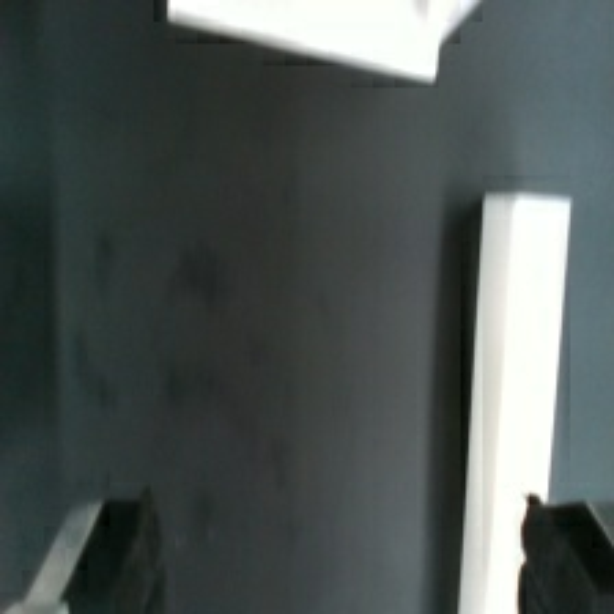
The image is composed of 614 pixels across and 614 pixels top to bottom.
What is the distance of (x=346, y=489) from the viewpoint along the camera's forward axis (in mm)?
202

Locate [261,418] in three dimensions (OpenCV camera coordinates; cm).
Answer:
(-2.3, 3.0, 19.9)

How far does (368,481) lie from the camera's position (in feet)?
0.66

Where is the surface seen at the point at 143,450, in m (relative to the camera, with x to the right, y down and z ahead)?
(-0.077, 0.039, 0.200)

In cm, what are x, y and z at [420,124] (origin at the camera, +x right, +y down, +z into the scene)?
(4.8, -4.4, 18.9)

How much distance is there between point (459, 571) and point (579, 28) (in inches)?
5.78

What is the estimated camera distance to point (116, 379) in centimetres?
19.7

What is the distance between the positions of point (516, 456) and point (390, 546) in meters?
0.06

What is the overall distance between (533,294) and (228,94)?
5.18 inches

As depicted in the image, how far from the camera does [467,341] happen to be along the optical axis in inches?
7.76

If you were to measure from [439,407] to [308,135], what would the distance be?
0.301 ft

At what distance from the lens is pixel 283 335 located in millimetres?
196

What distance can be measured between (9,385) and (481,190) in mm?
217

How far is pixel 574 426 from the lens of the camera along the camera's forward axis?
0.657ft

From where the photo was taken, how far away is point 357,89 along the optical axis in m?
0.19

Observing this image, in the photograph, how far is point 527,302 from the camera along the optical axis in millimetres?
166

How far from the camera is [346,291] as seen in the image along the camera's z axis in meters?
0.20

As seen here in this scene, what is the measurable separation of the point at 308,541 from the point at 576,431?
0.13m
